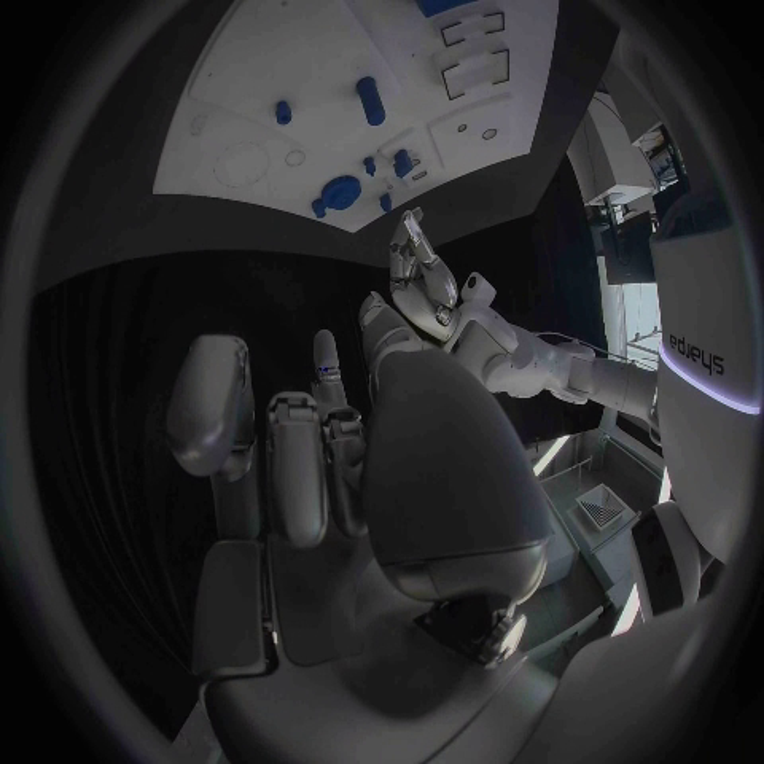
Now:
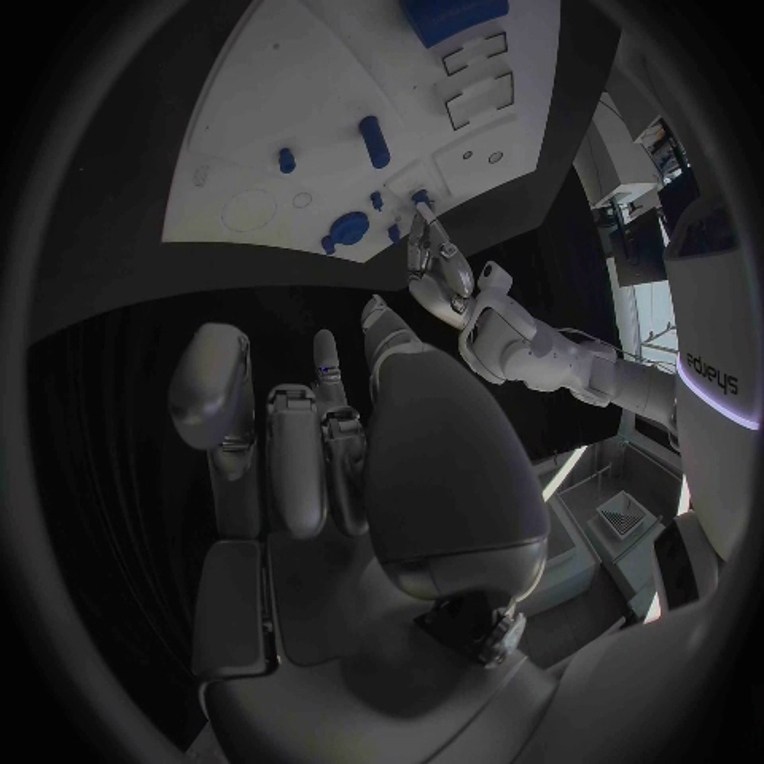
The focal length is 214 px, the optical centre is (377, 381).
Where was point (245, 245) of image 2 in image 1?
[236, 203]
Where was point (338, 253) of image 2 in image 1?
[328, 219]
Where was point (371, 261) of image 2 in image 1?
[361, 231]
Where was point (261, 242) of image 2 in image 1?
[252, 200]
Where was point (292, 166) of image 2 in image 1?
[288, 118]
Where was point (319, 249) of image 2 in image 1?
[309, 212]
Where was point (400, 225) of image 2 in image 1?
[392, 194]
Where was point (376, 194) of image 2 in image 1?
[369, 160]
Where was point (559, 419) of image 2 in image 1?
[542, 407]
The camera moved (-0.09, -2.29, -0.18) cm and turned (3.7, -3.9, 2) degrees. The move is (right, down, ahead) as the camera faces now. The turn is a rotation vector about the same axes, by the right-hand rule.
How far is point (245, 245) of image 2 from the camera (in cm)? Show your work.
Match in image 1: (236, 203)
Lens distortion: too large to triangulate
Depth: about 23.7 cm
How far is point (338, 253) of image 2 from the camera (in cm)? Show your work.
Match in image 1: (328, 219)
Lens distortion: too large to triangulate
Depth: about 37.5 cm
